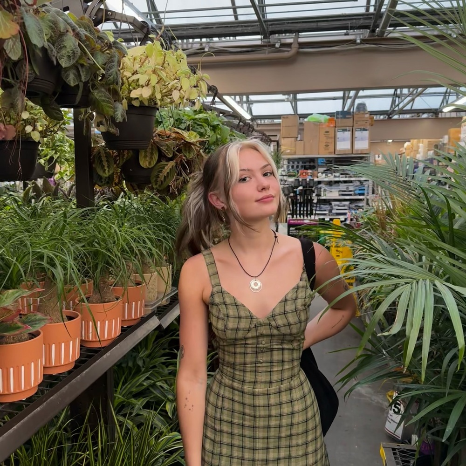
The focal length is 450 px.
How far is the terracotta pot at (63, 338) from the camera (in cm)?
104.1
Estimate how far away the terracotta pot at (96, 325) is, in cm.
120.8
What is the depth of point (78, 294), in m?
1.176
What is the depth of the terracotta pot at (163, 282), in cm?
166.0
